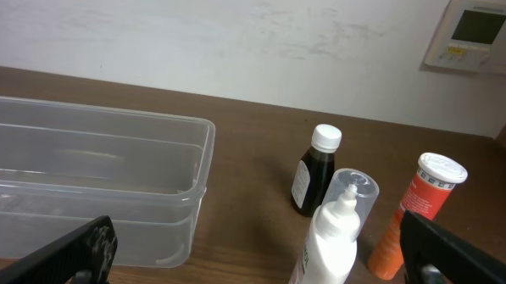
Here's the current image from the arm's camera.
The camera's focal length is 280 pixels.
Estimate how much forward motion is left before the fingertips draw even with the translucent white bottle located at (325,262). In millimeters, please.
52 mm
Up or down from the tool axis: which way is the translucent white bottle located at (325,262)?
down
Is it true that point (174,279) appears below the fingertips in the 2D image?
yes
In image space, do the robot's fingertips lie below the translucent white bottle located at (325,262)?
no
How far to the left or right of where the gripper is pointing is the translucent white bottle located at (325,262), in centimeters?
right: 5.0 cm
